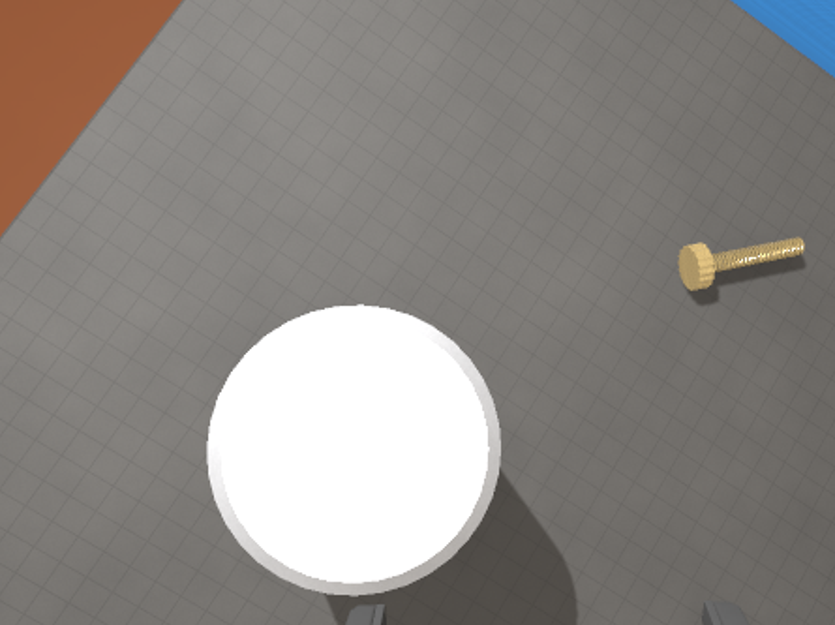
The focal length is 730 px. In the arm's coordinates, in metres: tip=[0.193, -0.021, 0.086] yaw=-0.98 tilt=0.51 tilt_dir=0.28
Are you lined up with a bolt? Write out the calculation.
Bolt: pixel (704, 265)
Going straight down, the gripper lands at: (460, 518)
Error right in the image ≈ 0.100 m
Error up in the image ≈ 0.102 m
Image right, in the arm's axes = (cos(yaw), sin(yaw)) = (cos(-0.98), sin(-0.98)) = (0.557, -0.830)
Image up, in the arm's axes = (-sin(yaw), cos(yaw)) = (0.830, 0.557)
Move = error right × image right + error up × image up = 0.100 × (0.557, -0.830) + 0.102 × (0.830, 0.557) = (0.140, -0.026) m
Target = tip + move = (0.193, -0.021) + (0.140, -0.026) = (0.333, -0.047) m
Length of the move = √(0.140² + (-0.026)²) = 0.142 m
Lined up (within 0.02 m)? 0.142 ≥ 0.02, so no
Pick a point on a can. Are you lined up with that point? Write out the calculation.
Can: pixel (353, 451)
Going straight down, the gripper lands at: (460, 518)
Error right in the image ≈ -0.040 m
Error up in the image ≈ 0.033 m
Image right, in the arm's axes = (cos(yaw), sin(yaw)) = (cos(-0.98), sin(-0.98)) = (0.557, -0.830)
Image up, in the arm's axes = (-sin(yaw), cos(yaw)) = (0.830, 0.557)
Move = error right × image right + error up × image up = -0.040 × (0.557, -0.830) + 0.033 × (0.830, 0.557) = (0.005, 0.052) m
Target = tip + move = (0.193, -0.021) + (0.005, 0.052) = (0.198, 0.031) m
Length of the move = √(0.005² + 0.052²) = 0.052 m
Lined up (within 0.02 m)? 0.052 ≥ 0.02, so no
